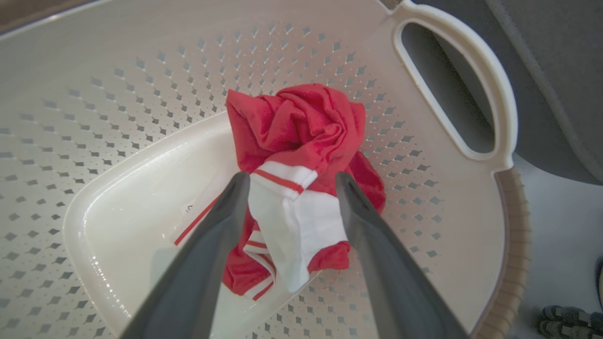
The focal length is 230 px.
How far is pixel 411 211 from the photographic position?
0.616 feet

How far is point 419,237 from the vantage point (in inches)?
6.83

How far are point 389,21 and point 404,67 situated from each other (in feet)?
0.10

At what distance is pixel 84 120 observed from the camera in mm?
135

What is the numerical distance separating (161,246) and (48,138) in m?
0.12

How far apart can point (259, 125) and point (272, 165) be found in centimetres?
3.1

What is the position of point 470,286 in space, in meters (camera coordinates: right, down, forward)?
(0.095, 0.071, 0.126)

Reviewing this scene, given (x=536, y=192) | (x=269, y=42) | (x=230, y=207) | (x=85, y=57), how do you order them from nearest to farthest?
(x=230, y=207) → (x=85, y=57) → (x=269, y=42) → (x=536, y=192)

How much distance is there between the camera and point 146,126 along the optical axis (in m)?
0.18

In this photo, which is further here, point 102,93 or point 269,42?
point 269,42

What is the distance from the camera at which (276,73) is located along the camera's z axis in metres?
0.20

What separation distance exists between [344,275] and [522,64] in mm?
271

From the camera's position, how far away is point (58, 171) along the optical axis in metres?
0.15

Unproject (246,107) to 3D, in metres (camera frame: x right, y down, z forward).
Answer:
(-0.036, -0.036, 0.149)

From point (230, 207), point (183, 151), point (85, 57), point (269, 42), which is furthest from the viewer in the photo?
point (183, 151)

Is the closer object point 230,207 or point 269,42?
point 230,207

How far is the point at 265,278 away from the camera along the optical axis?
0.659 feet

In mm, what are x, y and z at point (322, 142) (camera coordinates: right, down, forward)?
(11, -10, 123)

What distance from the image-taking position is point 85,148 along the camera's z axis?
0.507 feet

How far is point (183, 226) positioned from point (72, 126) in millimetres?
117

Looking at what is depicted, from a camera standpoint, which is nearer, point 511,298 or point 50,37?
point 50,37

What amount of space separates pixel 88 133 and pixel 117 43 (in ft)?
0.24

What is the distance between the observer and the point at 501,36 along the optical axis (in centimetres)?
22.5
